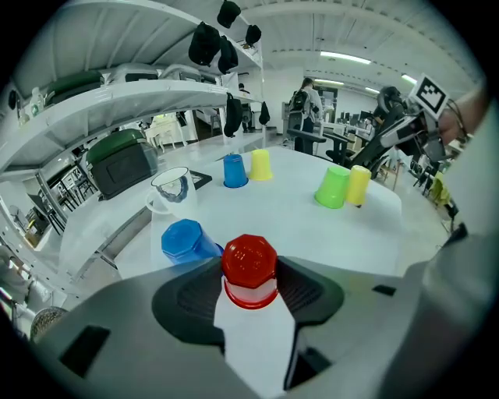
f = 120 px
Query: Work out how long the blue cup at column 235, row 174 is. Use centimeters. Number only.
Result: 8.7
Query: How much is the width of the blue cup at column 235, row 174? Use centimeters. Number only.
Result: 5.4
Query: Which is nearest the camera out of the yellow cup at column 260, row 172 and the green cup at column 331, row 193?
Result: green cup
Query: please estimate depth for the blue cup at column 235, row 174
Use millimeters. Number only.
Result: 304
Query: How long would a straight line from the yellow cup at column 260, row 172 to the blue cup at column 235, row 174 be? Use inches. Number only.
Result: 3.0
